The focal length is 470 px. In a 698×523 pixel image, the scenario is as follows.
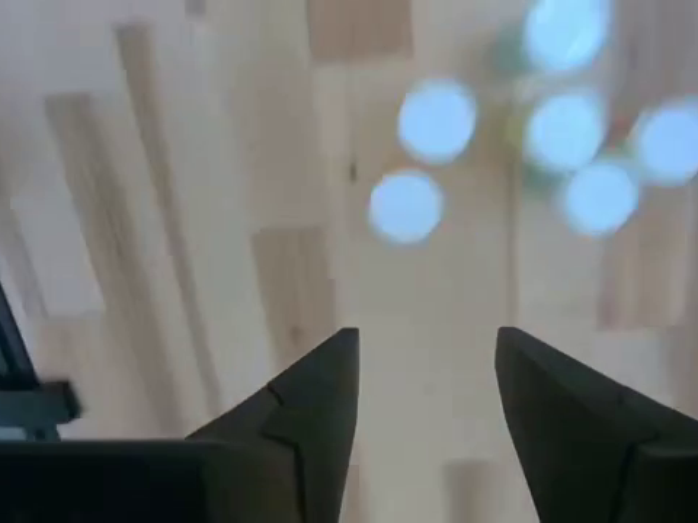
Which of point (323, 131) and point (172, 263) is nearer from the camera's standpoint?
point (323, 131)

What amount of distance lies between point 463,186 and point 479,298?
0.196 feet

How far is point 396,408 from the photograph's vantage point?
0.876 ft

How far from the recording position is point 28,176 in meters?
0.25

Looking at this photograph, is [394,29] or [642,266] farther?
[642,266]

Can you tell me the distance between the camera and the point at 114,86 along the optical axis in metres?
0.23

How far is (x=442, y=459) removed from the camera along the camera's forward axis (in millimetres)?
275

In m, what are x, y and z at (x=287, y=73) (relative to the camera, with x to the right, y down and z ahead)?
(-0.028, -0.086, 0.220)

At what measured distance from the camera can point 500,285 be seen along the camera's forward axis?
0.24 metres

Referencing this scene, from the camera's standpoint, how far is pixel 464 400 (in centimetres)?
26.2

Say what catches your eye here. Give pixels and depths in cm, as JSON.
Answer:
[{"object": "pill bottles", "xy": [566, 131], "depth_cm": 15.7}]

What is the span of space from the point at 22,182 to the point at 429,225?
20.9cm

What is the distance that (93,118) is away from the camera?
0.23m

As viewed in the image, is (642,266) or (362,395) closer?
(642,266)

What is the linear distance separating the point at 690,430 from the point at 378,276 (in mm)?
190

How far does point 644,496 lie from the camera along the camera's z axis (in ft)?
0.17

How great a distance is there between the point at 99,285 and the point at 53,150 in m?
0.07

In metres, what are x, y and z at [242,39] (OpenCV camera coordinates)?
(-0.048, -0.100, 0.217)
